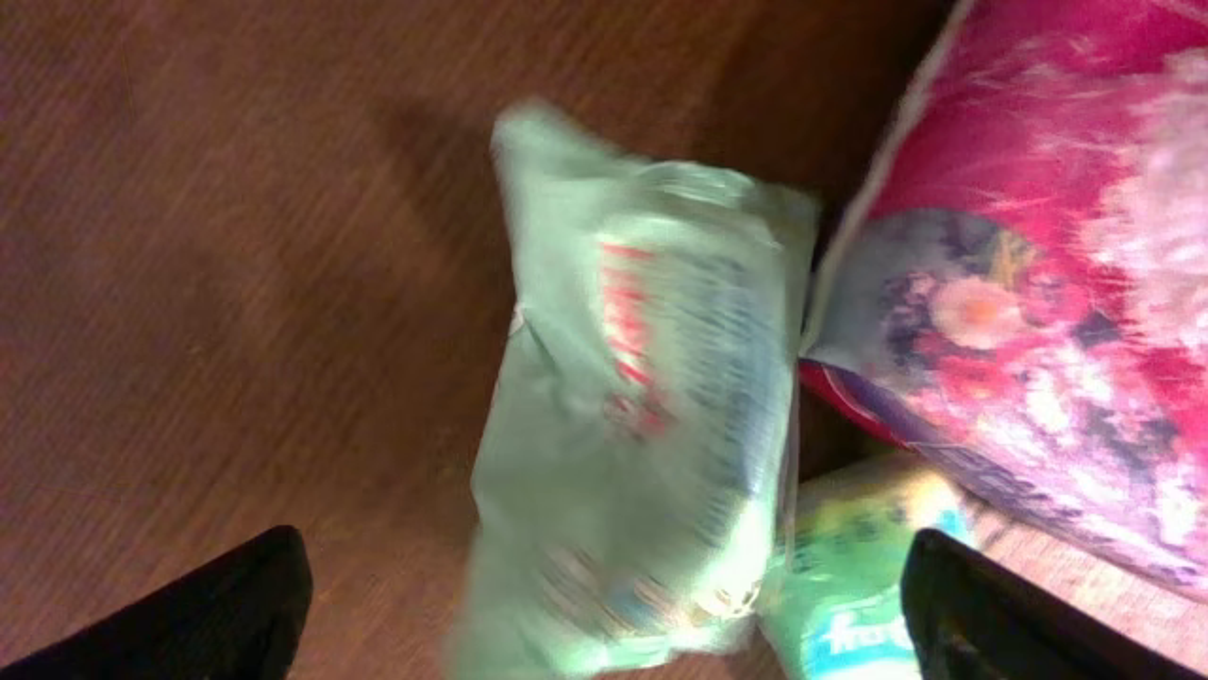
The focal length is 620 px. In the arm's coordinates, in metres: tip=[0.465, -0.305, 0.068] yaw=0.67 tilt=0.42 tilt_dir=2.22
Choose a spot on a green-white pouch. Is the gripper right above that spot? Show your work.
Green-white pouch: pixel (627, 471)
Where the gripper would land: (596, 483)
Gap right in the picture ~ 0.007 m
Gap up in the picture ~ 0.003 m
Picture right, in the arm's axes = (cos(yaw), sin(yaw)) = (cos(0.67), sin(0.67)) = (0.784, 0.621)
Picture up, in the arm's axes = (-sin(yaw), cos(yaw)) = (-0.621, 0.784)
Move = gap right * picture right + gap up * picture up = 0.007 * (0.784, 0.621) + 0.003 * (-0.621, 0.784) = (0.004, 0.007) m
Target = tip + move = (0.465, -0.305) + (0.004, 0.007) = (0.469, -0.298) m
Length of the move = sqrt(0.004**2 + 0.007**2) = 0.008 m
Lined up (within 0.02 m)? 0.008 < 0.02, so yes
